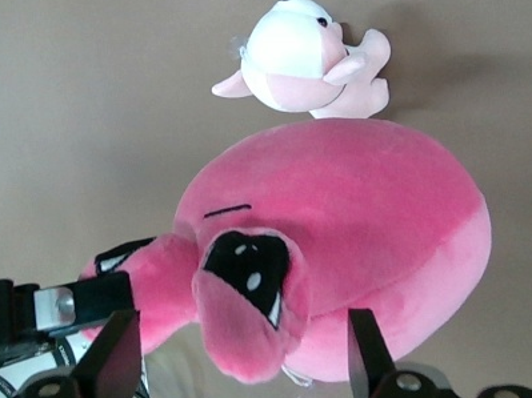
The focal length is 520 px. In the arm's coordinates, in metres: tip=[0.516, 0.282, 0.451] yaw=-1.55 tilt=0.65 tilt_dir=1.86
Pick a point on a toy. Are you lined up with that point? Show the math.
Toy: at (355, 220)
Spot straight below the gripper: (300, 282)
Offset right in the picture ≈ 0.004 m
Offset up in the picture ≈ 0.013 m
Picture right, in the arm's axes = (cos(yaw), sin(yaw)) = (cos(-1.55), sin(-1.55)) = (0.021, -1.000)
Picture up, in the arm's axes = (-sin(yaw), cos(yaw)) = (1.000, 0.021)
Move = offset right * picture right + offset up * picture up = 0.004 * (0.021, -1.000) + 0.013 * (1.000, 0.021) = (0.013, -0.004) m
Goal = tip + move = (0.516, 0.282) + (0.013, -0.004) = (0.529, 0.278) m
Distance to move = sqrt(0.013^2 + (-0.004)^2) = 0.014 m
Lined up (within 0.02 m)? 0.014 < 0.02, so yes
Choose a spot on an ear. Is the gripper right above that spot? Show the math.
Ear: at (239, 332)
Spot straight below the gripper: (300, 282)
Offset right in the picture ≈ -0.012 m
Offset up in the picture ≈ -0.014 m
Picture right, in the arm's axes = (cos(yaw), sin(yaw)) = (cos(-1.55), sin(-1.55)) = (0.021, -1.000)
Picture up, in the arm's axes = (-sin(yaw), cos(yaw)) = (1.000, 0.021)
Move = offset right * picture right + offset up * picture up = -0.012 * (0.021, -1.000) + (-0.014) * (1.000, 0.021) = (-0.014, 0.012) m
Goal = tip + move = (0.516, 0.282) + (-0.014, 0.012) = (0.502, 0.294) m
Distance to move = sqrt((-0.014)^2 + 0.012^2) = 0.018 m
Lined up (within 0.02 m)? 0.018 < 0.02, so yes
